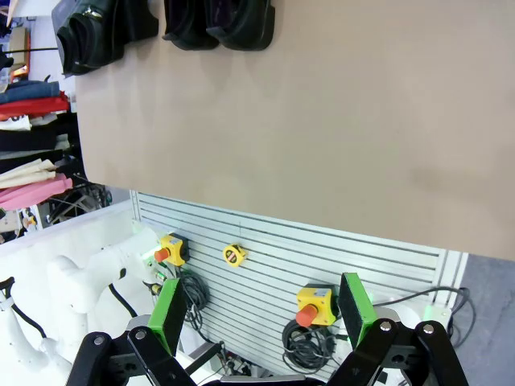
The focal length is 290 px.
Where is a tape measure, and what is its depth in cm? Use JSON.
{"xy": [235, 253], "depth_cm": 75.1}
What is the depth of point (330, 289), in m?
0.605
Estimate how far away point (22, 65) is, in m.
4.004
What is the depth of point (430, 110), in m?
0.309
